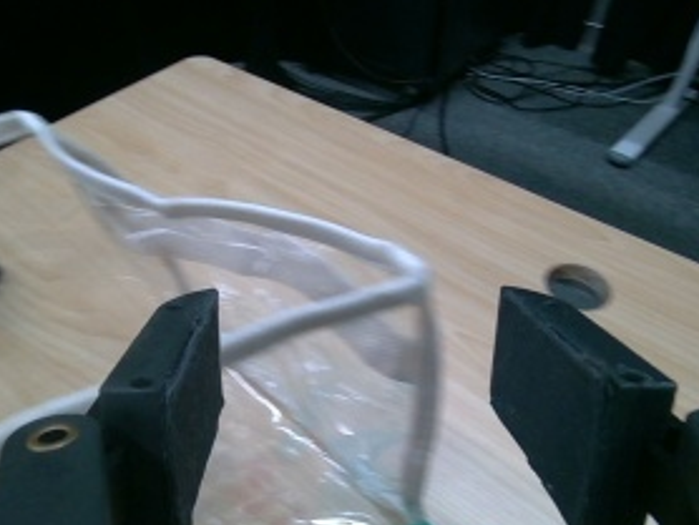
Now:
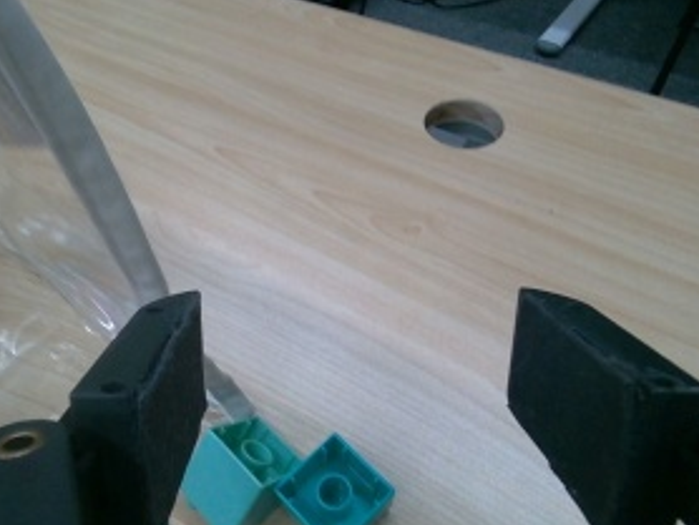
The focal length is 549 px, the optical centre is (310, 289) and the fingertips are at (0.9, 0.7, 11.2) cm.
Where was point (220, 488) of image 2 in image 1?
out of view
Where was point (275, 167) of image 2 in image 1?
[430, 310]
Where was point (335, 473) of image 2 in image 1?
out of view
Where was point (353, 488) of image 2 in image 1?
out of view
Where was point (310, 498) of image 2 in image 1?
out of view
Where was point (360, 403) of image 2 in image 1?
[501, 519]
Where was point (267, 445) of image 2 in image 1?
out of view
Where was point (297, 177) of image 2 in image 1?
[443, 318]
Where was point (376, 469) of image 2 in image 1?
out of view
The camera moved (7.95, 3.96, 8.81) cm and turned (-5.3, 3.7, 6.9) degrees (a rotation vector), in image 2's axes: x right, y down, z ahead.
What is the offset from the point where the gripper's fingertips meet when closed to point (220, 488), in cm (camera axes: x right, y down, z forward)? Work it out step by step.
Match in image 1: out of view, so can't triangulate
Depth by eye ≈ 19.9 cm
Right of the camera = (x - centre x) × depth / focal length = (220 - 310) × 19.9 / 549 = -3.3 cm
Down from the camera = (y - centre y) × depth / focal length = (488 - 289) × 19.9 / 549 = 7.2 cm
From the fingertips = (right, down, depth) - fingertips = (-3.3, 7.2, 19.9) - (0.9, 0.7, 11.2) = (-4.2, 6.5, 8.7) cm
Between the fingers? no
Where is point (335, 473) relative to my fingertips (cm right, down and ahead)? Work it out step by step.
Match in image 1: out of view, so can't triangulate
Depth by eye ≈ 20.2 cm
Right of the camera = (x - centre x) × depth / focal length = (335 - 310) × 20.2 / 549 = 0.9 cm
Down from the camera = (y - centre y) × depth / focal length = (473 - 289) × 20.2 / 549 = 6.8 cm
From the fingertips = (right, down, depth) - fingertips = (0.9, 6.8, 20.2) - (0.9, 0.7, 11.2) = (0.0, 6.1, 9.0) cm
Between the fingers? no
